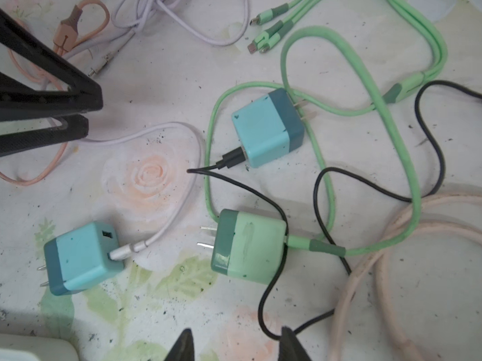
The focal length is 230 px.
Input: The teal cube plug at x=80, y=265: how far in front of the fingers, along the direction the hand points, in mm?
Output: ~70 mm
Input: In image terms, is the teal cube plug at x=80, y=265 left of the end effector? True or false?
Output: True
